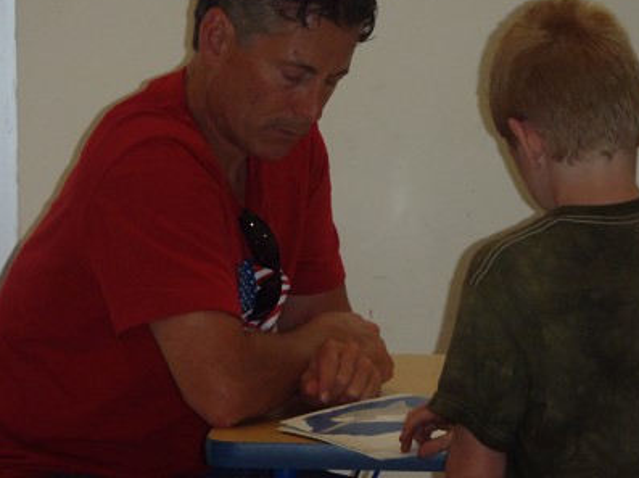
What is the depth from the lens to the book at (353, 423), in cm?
271.1
